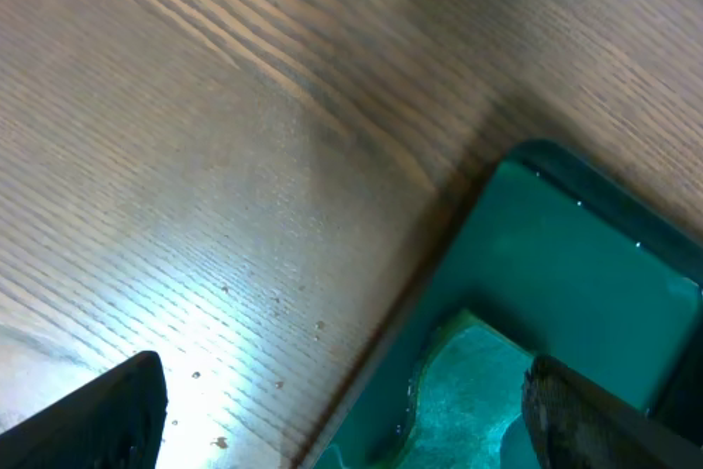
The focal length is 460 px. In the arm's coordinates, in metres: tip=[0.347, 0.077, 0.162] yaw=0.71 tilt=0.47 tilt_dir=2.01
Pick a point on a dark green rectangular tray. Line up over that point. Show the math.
Dark green rectangular tray: pixel (569, 266)
Where the gripper would land: (302, 273)
Offset right in the picture ≈ 0.166 m
Offset up in the picture ≈ 0.004 m
Picture right, in the arm's axes = (cos(yaw), sin(yaw)) = (cos(0.71), sin(0.71)) = (0.758, 0.652)
Picture up, in the arm's axes = (-sin(yaw), cos(yaw)) = (-0.652, 0.758)
Move = offset right × picture right + offset up × picture up = 0.166 × (0.758, 0.652) + 0.004 × (-0.652, 0.758) = (0.123, 0.111) m
New position = tip + move = (0.347, 0.077) + (0.123, 0.111) = (0.470, 0.188) m
Distance to move = √(0.123² + 0.111²) = 0.166 m
Lined up to begin with (within 0.02 m)? 0.166 ≥ 0.02, so no
